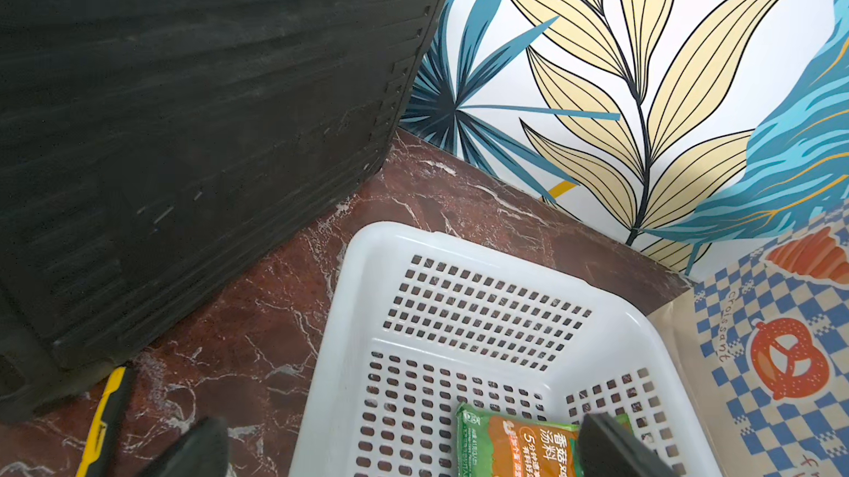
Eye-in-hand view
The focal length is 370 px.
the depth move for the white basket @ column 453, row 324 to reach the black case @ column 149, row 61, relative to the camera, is closer
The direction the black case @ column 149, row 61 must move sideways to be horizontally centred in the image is right.
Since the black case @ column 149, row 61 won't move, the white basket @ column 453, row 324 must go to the left in the image to meet it.
